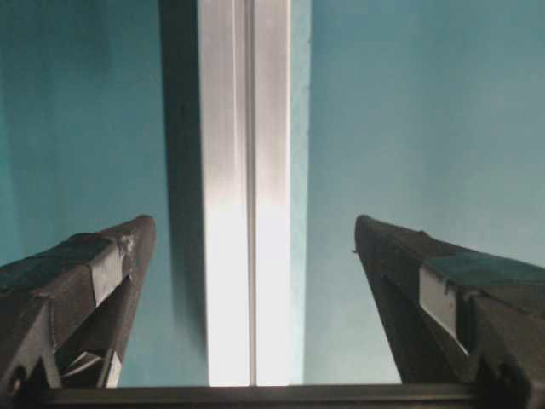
1. Would you say the spot at pixel x=120, y=83 sits under 20in away from the camera?
yes
2. How far is the spot at pixel x=283, y=185 from where the picture was taken?
7.8in
3. Estimate the distance that separates the spot at pixel x=167, y=122 and the spot at pixel x=120, y=83.
0.9in
